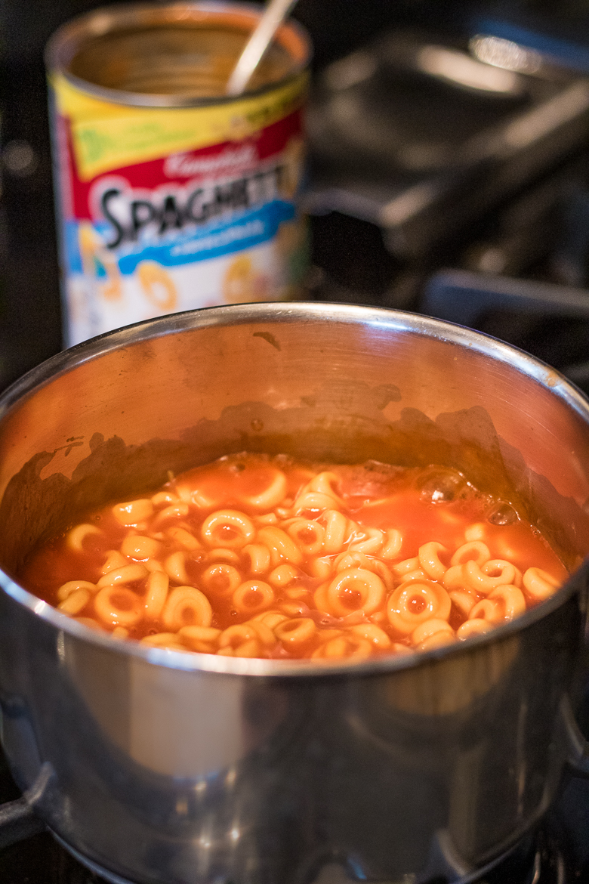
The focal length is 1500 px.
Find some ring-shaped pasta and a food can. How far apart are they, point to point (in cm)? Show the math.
Ring-shaped pasta: pixel (417, 604), depth ≈ 39.0 cm
Food can: pixel (173, 164), depth ≈ 46.1 cm
Gap in the image plane ≈ 14.5 cm
Depth gap = 46.1 - 39.0 = 7.1 cm
Distance = √(gap in the image plane² + depth gap²) = √(14.5² + 7.1²) = 16.1 cm
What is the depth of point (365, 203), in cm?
59.5
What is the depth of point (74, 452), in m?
0.405
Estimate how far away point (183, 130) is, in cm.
45.4
